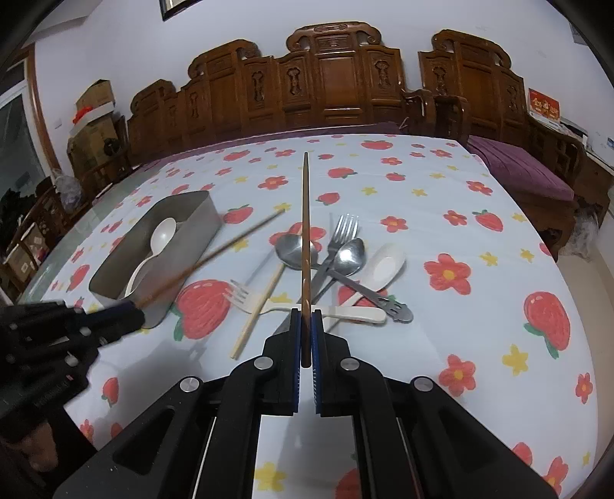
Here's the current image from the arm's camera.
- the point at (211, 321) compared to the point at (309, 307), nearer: The point at (309, 307)
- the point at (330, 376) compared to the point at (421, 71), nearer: The point at (330, 376)
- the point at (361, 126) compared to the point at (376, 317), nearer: The point at (376, 317)
